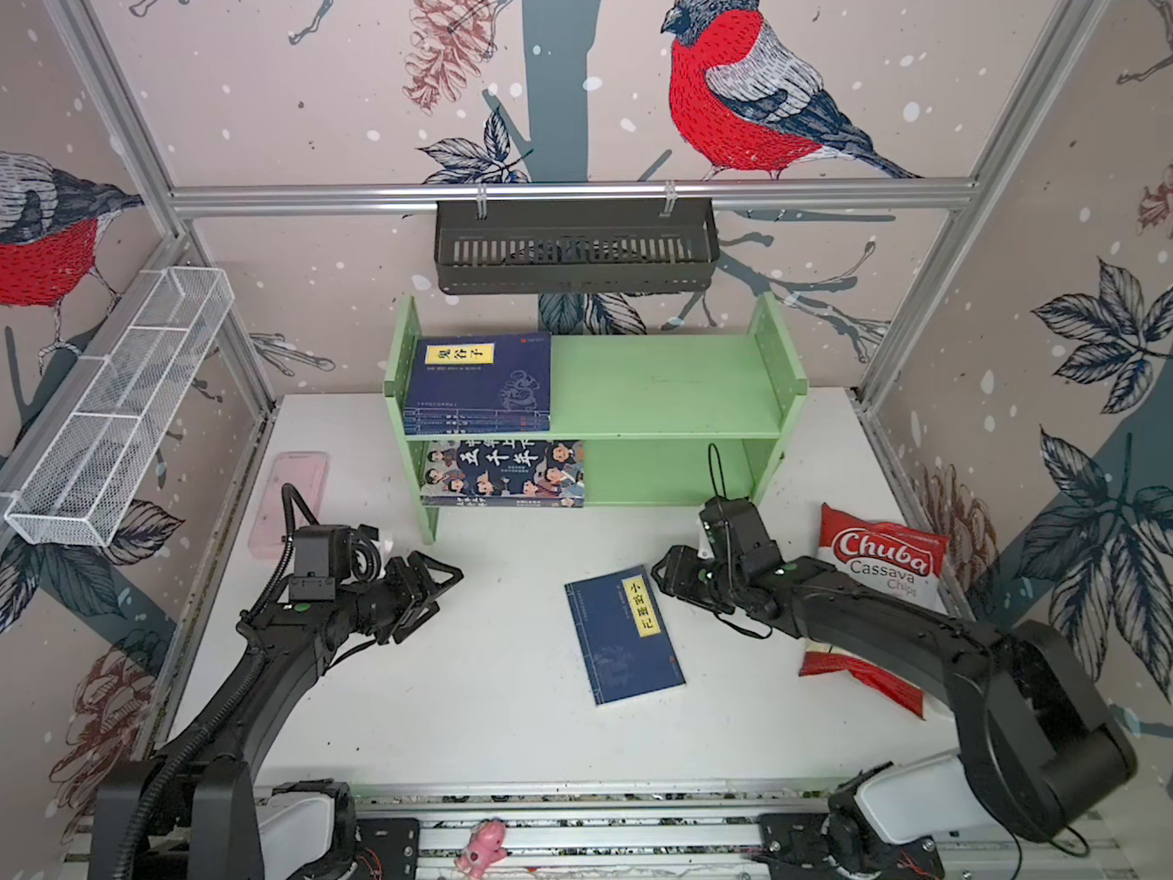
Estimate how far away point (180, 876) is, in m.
0.415
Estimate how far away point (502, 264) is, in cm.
105.9
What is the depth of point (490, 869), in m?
0.739
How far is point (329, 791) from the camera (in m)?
0.650
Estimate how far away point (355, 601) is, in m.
0.722
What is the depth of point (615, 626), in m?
0.919
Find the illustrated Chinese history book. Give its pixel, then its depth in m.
(456, 472), 0.923 m
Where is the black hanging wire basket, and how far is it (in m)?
(504, 247), 1.077 m
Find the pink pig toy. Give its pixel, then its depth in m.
(487, 847), 0.733 m
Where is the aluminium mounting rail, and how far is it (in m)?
(689, 845), 0.759 m
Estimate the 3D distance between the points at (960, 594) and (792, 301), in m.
0.552
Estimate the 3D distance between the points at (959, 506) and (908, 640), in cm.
61.6
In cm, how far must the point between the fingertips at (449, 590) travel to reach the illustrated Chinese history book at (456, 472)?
17.1
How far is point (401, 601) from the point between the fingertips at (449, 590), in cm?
10.5
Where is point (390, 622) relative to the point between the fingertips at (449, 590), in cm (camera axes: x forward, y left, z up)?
-8.9, 5.9, -1.9
